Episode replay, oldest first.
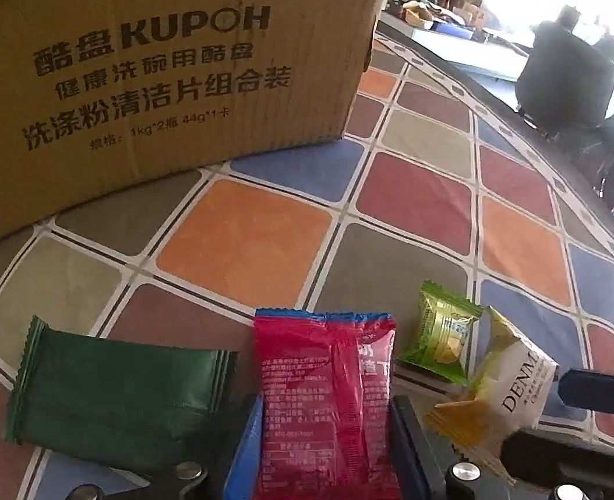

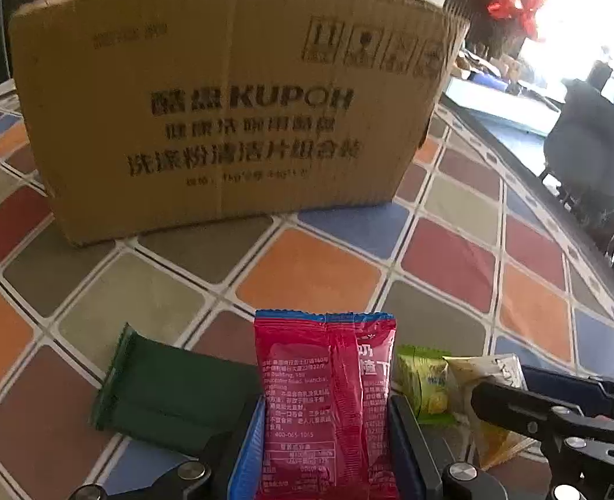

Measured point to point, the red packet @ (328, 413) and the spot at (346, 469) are 1.8 cm apart.
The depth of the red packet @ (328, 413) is 10.0 cm.
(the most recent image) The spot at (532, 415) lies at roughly 10.6 cm from the camera.
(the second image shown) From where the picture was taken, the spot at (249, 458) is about 7.8 cm away.
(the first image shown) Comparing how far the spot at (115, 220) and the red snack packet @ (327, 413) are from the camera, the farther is the spot at (115, 220).
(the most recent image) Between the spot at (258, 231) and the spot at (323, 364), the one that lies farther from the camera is the spot at (258, 231).
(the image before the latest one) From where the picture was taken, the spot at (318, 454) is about 9.8 cm away.
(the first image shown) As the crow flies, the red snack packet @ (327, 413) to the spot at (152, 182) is 15.2 cm.
